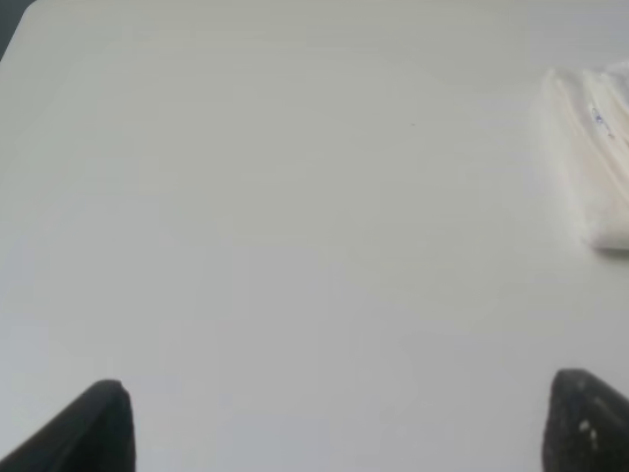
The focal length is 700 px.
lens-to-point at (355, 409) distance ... 388 millimeters
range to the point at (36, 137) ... 527 millimeters
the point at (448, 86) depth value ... 567 millimeters
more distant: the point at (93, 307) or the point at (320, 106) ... the point at (320, 106)
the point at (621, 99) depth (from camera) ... 502 millimeters
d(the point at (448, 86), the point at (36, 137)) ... 323 millimeters
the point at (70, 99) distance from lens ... 556 millimeters
